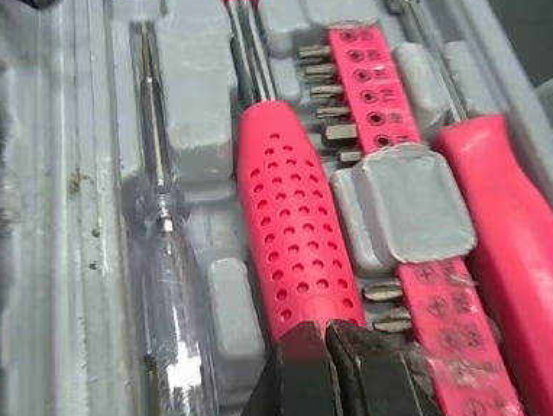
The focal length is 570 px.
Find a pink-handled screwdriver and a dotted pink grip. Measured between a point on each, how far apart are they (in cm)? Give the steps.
Pink-handled screwdriver: pixel (536, 284), depth ≈ 12.3 cm
Dotted pink grip: pixel (288, 210), depth ≈ 12.5 cm
Gap in the image plane ≈ 5.6 cm
Depth gap = 12.5 - 12.3 = 0.2 cm
Straight-line distance = √(gap in the image plane² + depth gap²) = √(5.6² + 0.2²) = 5.6 cm
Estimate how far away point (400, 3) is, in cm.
16.9
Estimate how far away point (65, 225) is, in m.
0.120
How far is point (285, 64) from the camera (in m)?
0.154
